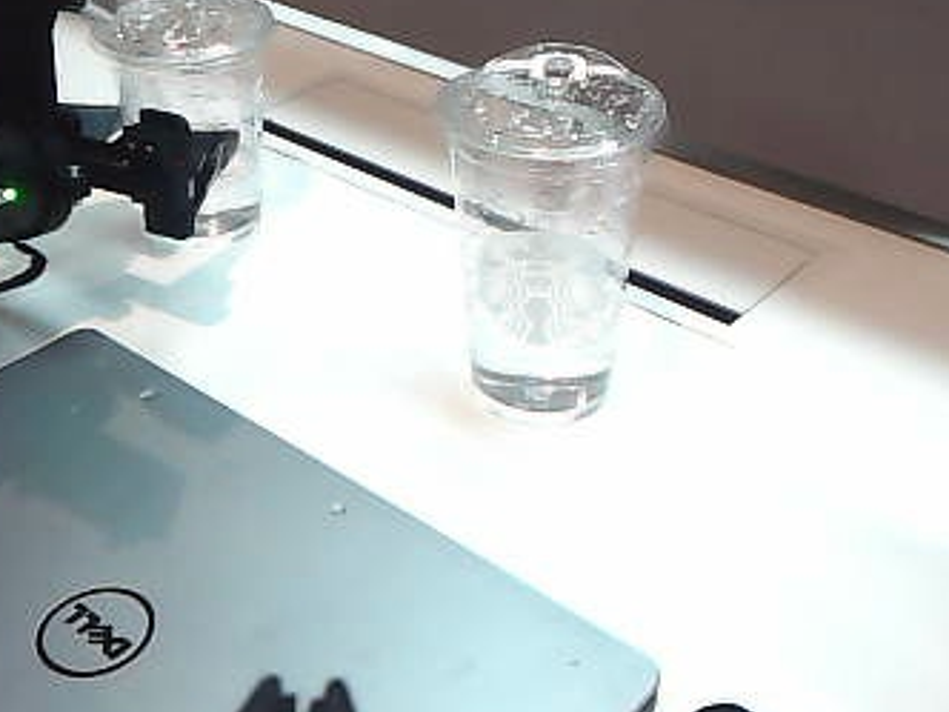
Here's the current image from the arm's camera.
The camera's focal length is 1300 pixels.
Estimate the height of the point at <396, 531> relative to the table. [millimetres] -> The point at <396, 531> is 20mm above the table.
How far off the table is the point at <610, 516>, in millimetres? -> Relative to the table, the height of the point at <610, 516> is 0mm.
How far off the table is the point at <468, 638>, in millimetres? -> Measured up from the table, the point at <468, 638> is at 20mm.
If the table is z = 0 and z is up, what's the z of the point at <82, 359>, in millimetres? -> Relative to the table, the height of the point at <82, 359> is 21mm.
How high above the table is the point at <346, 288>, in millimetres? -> The point at <346, 288> is 0mm above the table.
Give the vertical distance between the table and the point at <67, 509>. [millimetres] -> Relative to the table, the height of the point at <67, 509> is 20mm.
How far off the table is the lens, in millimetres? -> The camera is 363mm above the table.
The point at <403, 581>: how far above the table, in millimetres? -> The point at <403, 581> is 19mm above the table.
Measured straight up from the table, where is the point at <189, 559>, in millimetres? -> Measured up from the table, the point at <189, 559> is at 20mm.
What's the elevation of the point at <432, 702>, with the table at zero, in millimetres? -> Relative to the table, the height of the point at <432, 702> is 19mm.
